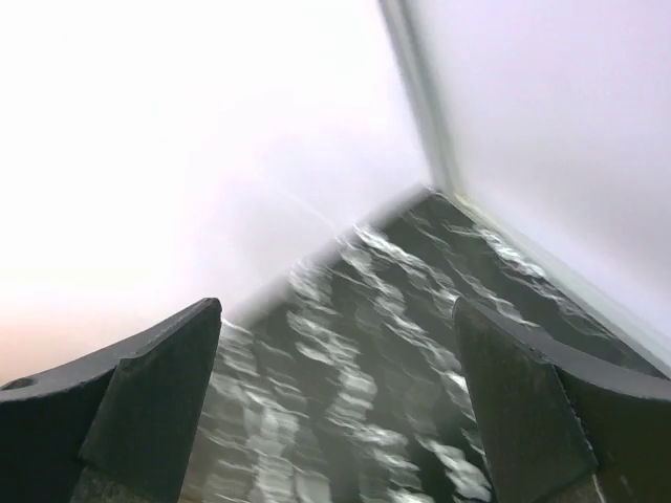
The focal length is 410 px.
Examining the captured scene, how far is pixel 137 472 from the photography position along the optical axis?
90 millimetres

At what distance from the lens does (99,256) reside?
481mm

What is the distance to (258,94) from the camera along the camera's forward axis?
45.3 cm

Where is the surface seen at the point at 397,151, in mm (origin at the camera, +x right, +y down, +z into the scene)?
(83, -149, 584)

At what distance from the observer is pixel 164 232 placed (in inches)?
19.69

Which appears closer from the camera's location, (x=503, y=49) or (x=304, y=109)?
(x=503, y=49)

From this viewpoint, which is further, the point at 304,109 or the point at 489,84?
the point at 304,109

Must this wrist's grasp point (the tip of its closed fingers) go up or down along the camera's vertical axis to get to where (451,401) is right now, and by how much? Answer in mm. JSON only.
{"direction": "down", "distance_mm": 134}

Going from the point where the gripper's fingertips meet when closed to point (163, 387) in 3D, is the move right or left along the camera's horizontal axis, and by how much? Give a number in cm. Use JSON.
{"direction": "left", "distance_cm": 4.2}

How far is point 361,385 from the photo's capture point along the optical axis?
482mm

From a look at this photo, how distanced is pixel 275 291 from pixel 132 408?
547mm

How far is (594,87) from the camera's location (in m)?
0.28

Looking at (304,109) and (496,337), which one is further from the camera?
(304,109)

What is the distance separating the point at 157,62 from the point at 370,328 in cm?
37.6

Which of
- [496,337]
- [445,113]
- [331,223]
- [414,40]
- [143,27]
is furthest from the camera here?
[331,223]

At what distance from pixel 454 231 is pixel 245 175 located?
28.6 centimetres

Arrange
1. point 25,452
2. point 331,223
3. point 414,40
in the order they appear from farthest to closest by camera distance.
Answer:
point 331,223 > point 414,40 > point 25,452

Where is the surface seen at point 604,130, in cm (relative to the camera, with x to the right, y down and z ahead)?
(19.5, -9.3, 29.9)

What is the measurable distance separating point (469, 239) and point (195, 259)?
1.192 ft

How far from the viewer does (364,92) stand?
0.51 m

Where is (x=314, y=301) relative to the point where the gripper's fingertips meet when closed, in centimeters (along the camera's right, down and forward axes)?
(-3.5, 4.5, 43.9)

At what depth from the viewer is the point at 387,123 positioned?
548 mm

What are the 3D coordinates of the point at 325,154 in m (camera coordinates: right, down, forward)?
(-0.018, -0.132, 0.536)

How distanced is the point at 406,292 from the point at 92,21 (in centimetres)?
43.2

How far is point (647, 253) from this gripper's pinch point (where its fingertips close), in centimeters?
31.8

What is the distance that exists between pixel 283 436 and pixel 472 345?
1.350 ft

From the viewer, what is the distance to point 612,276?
39.6cm
